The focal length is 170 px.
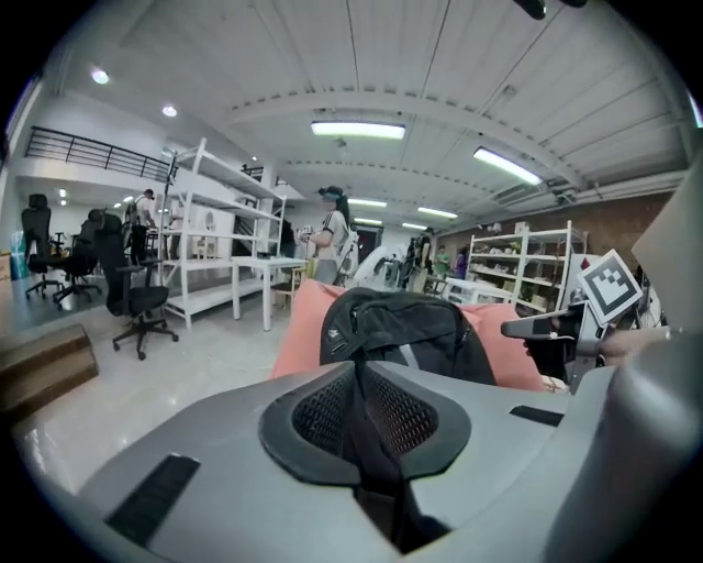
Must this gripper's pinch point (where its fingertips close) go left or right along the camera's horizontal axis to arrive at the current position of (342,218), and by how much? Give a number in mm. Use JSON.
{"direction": "left", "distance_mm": 134}

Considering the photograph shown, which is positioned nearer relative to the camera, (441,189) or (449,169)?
(449,169)

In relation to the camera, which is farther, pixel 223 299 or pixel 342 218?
pixel 223 299

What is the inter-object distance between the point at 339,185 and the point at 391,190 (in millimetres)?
1527

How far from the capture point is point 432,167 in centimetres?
283.4

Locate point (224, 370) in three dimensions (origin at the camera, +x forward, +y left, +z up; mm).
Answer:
(1075, 1096, -737)

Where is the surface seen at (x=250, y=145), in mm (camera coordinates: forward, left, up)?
(2333, 2016, 2616)

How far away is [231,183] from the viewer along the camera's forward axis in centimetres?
206.5

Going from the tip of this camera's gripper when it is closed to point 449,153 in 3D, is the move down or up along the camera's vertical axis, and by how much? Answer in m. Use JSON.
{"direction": "up", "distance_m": 2.286}

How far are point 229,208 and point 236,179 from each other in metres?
0.46

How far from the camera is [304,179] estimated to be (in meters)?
4.23

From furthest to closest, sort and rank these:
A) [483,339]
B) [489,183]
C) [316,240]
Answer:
[489,183]
[316,240]
[483,339]

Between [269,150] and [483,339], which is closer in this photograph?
[483,339]

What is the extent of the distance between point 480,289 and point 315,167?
13.892 ft

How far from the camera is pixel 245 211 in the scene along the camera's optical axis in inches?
90.72

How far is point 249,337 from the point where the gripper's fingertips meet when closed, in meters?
2.01

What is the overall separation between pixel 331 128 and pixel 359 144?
1.02 m

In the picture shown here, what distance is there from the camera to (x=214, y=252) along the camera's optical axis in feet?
14.69

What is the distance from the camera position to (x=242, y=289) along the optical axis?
2519 millimetres

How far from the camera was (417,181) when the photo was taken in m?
3.63

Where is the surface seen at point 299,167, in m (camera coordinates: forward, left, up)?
(3.576, 1.428, 2.874)

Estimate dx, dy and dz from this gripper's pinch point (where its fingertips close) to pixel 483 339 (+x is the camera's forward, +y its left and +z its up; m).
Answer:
(0.273, -0.348, -0.107)

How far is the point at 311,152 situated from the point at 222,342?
3.68 metres

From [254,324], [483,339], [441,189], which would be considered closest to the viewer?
[483,339]

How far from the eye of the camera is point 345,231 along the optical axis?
4.843 feet

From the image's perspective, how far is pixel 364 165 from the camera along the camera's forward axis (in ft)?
10.71

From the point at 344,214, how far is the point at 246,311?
1.99 m
